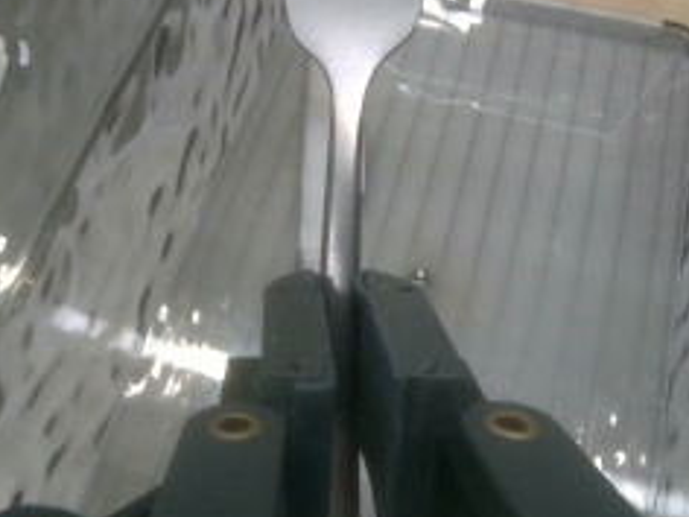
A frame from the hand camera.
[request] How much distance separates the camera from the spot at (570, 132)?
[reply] 22.6 cm.
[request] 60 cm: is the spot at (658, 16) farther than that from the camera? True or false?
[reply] False.
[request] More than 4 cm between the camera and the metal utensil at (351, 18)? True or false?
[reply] True.
